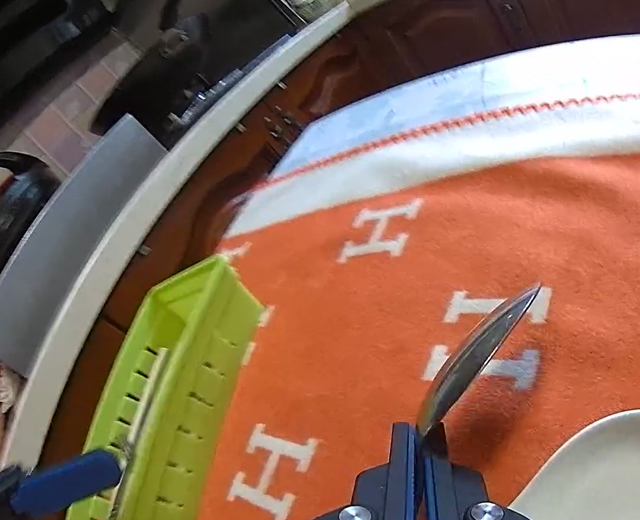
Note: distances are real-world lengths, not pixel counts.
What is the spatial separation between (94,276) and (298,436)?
339 millimetres

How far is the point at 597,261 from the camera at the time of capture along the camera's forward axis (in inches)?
5.04

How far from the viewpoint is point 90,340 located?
1.303 ft

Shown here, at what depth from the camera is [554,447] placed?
97 mm

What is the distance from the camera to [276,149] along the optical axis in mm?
643

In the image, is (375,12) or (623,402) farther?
(375,12)

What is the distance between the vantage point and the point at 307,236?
0.285 m

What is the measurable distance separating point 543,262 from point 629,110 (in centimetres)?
12.7

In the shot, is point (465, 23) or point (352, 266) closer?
point (352, 266)

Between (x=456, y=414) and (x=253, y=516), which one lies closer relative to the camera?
(x=456, y=414)

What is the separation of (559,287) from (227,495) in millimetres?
185

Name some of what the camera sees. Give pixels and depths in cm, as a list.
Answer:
- metal spoon [479, 357]: 10.0 cm
- green tray [181, 373]: 20.4 cm
- white ceramic spoon [619, 475]: 7.6 cm

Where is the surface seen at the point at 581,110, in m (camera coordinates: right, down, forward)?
(0.149, -0.100, 0.194)

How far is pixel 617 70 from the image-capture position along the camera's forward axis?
0.690 ft

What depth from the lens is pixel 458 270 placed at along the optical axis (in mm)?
173

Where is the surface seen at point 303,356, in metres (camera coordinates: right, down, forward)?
(-0.009, 0.049, 0.204)

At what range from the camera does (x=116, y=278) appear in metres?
0.419

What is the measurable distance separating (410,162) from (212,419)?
8.10 inches
